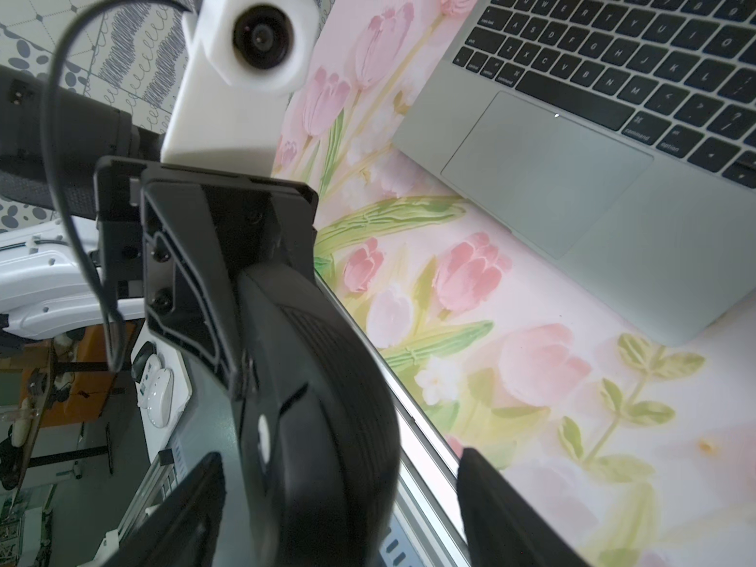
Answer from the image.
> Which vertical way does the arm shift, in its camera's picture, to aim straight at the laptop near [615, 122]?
Up.
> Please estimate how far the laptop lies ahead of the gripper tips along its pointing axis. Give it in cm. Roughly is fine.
20 cm.
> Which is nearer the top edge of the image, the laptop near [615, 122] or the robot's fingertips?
The laptop near [615, 122].
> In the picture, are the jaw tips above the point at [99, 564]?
Yes.
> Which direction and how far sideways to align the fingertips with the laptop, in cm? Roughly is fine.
20 cm right.
